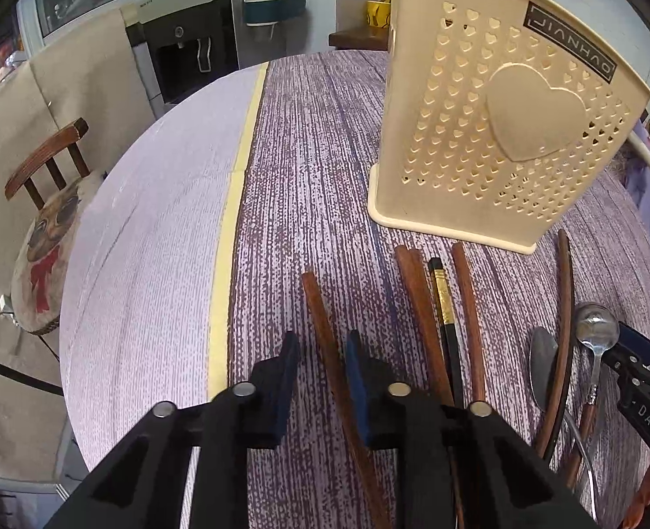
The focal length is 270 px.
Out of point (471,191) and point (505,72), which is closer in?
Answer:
point (505,72)
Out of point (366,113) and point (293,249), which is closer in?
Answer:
point (293,249)
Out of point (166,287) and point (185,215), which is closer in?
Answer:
point (166,287)
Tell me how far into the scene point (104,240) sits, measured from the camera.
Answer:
roughly 15.9 centimetres
